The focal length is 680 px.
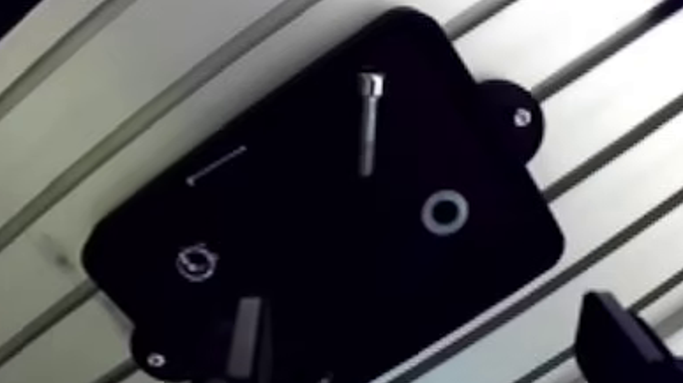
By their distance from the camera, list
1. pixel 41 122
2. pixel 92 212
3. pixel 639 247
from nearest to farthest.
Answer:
pixel 41 122 → pixel 92 212 → pixel 639 247

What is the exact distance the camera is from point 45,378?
0.350 m

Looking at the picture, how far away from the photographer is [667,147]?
33.6cm

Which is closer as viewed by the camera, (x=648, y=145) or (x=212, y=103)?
(x=212, y=103)

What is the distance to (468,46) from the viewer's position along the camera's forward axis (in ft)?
1.009

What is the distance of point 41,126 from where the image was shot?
29.9 cm

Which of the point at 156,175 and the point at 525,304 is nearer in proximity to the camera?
the point at 156,175

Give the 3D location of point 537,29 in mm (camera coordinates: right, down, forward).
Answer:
(93, -78, 307)

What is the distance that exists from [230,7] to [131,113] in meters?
0.067

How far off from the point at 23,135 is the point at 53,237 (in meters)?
0.056

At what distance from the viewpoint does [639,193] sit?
344 mm

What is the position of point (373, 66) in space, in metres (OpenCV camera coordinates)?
(0.014, -0.056, 0.297)

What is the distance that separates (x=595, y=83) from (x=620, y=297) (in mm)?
129

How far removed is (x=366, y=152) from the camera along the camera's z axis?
0.307 m

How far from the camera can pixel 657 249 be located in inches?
14.12

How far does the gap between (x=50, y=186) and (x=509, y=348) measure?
0.265m

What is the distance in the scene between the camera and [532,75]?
31.5 centimetres

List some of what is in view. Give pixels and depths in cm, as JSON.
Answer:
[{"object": "tray", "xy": [270, 246], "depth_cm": 32.2}]
